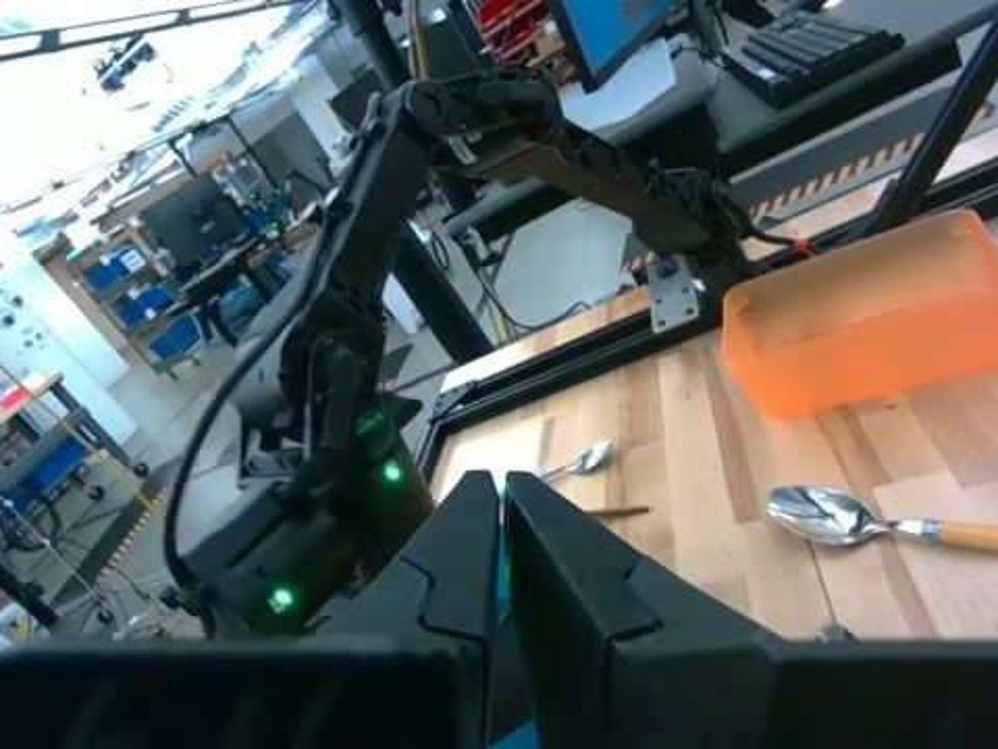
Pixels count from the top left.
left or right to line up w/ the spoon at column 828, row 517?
right

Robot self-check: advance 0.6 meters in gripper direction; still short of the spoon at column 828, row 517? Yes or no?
No.

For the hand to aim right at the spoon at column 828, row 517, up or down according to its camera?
down

